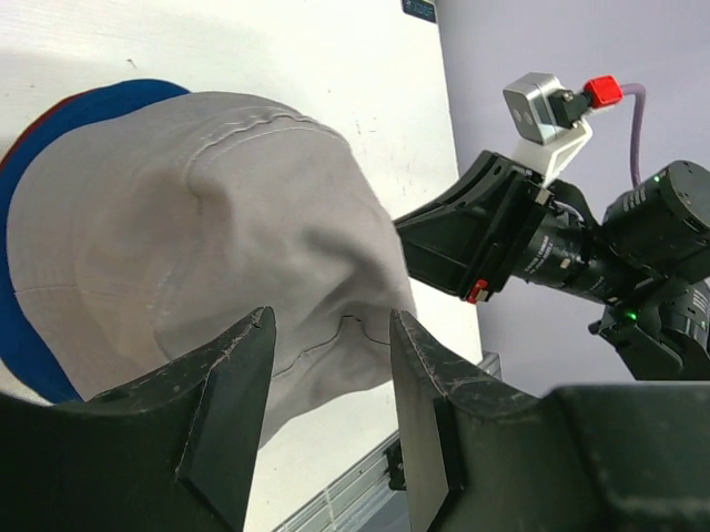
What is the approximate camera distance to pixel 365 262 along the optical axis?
0.549 ft

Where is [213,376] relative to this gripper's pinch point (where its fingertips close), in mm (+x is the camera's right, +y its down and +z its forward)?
(-22, 5, -62)

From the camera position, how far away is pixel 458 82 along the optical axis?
33.97 inches

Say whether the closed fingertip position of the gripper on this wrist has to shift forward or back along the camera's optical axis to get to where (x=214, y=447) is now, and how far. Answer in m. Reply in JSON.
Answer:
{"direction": "back", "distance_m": 0.063}

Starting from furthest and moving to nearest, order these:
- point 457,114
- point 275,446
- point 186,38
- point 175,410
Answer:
point 457,114 → point 275,446 → point 186,38 → point 175,410

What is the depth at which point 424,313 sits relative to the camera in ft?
2.489

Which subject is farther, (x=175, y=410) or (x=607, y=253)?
(x=607, y=253)

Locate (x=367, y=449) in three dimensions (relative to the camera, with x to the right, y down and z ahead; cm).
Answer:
(3.1, 26.5, 64.2)

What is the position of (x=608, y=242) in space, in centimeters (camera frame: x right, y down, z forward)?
(18.4, -2.0, 30.4)

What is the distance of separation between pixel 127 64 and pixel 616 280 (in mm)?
462

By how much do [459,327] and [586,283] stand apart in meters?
0.537

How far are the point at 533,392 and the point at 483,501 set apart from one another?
38.22 inches

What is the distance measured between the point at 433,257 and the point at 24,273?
0.805ft

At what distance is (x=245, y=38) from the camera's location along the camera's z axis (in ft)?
1.642

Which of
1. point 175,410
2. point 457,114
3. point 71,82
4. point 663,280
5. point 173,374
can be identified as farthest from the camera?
point 457,114

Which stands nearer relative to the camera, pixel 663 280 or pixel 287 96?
pixel 663 280

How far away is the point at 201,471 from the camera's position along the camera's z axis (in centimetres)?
8.0

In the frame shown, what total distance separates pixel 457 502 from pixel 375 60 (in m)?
0.705

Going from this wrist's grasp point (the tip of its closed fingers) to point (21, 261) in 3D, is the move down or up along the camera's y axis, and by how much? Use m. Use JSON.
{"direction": "up", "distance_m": 0.021}

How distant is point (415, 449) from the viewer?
0.307 feet

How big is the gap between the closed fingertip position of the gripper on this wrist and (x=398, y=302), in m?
0.039

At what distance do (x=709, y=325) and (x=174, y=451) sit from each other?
0.397 metres

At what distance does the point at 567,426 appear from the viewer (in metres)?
0.035

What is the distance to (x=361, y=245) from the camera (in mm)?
164

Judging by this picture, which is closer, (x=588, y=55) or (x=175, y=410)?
(x=175, y=410)

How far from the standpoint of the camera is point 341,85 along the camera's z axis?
613mm

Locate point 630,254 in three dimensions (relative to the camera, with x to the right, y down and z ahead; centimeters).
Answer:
(19.3, -1.1, 29.3)
